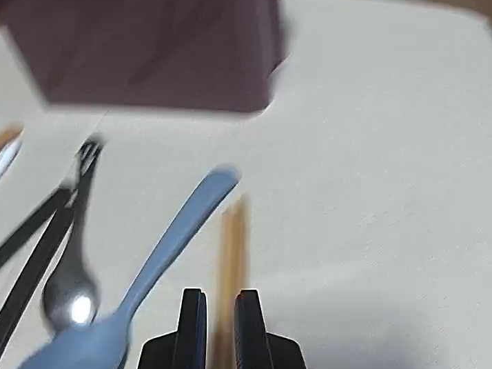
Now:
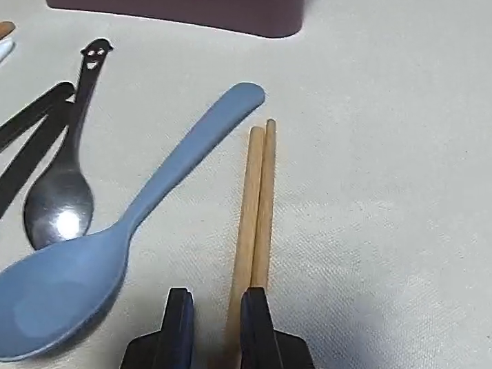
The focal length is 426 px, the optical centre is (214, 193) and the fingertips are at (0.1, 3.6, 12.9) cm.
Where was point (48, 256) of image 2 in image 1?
[65, 339]
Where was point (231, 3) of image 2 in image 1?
[205, 88]
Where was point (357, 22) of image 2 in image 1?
[324, 83]
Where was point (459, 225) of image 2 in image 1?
[428, 270]
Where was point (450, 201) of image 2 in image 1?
[417, 248]
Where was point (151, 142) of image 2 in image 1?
[143, 232]
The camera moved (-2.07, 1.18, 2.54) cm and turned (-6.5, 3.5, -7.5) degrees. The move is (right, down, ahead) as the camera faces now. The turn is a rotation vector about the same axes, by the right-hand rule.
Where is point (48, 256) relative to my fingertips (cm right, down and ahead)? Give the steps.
In image 1: (65, 339)
Lens distortion: too large to triangulate
Depth by eye: about 14.1 cm
Right of the camera: about -5.9 cm
Down from the camera: about 2.2 cm
Offset = (right, down, depth) - fingertips = (-5.9, 2.2, 14.1) - (0.1, 3.6, 12.9) = (-6.0, -1.4, 1.2) cm
Between the fingers? no
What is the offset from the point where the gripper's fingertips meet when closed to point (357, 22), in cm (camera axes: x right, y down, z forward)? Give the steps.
In image 1: (324, 83)
Lens distortion: too large to triangulate
Depth by eye: about 23.1 cm
Right of the camera: about 8.6 cm
Down from the camera: about -10.3 cm
Offset = (right, down, depth) - fingertips = (8.6, -10.3, 23.1) - (0.1, 3.6, 12.9) = (8.5, -13.9, 10.2) cm
Between the fingers? no
